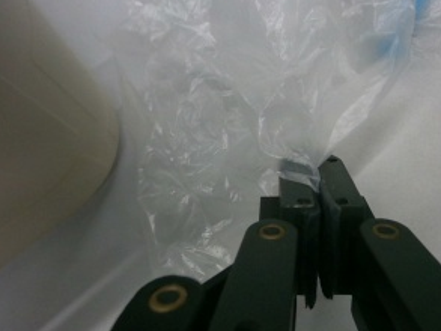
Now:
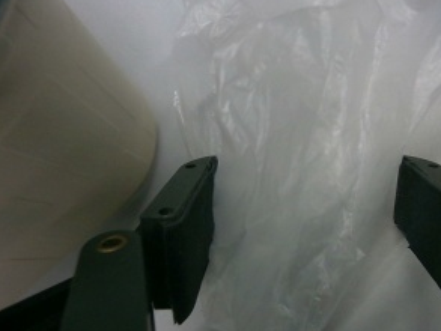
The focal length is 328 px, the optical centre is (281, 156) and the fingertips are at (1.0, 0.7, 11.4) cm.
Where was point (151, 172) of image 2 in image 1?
[111, 174]
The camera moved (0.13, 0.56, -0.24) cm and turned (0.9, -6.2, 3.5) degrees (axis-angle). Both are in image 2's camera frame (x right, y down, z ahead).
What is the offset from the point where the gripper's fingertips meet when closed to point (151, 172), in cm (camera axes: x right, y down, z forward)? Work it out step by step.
In image 1: (111, 174)
Lens distortion: small
Without the rotation = (111, 174) rotated by (-0.9, 6.2, -3.5) degrees = (155, 187)
Shift in y = 187 - 172 = 15 px
Pixels from centre = 187 - 156 = 31 px
Depth = (focal length * move down - pixels from centre * move ahead) / shift = (328 * 0.56 - 31 * (-0.24)) / 15 = (183.68 - (-7.44)) / 15 = 191.12 / 15 = 12.7 cm
Right of the camera = (x - centre x) * depth / focal length = (151 - 281) * 12.7 / 328 = -5.0 cm
Down from the camera = (y - centre y) * depth / focal length = (172 - 156) * 12.7 / 328 = 0.6 cm
From the fingertips = (right, down, depth) - fingertips = (-5.0, 0.6, 12.7) - (1.0, 0.7, 11.4) = (-6.0, -0.1, 1.3) cm
If I closed now, would that point be between the fingertips? no
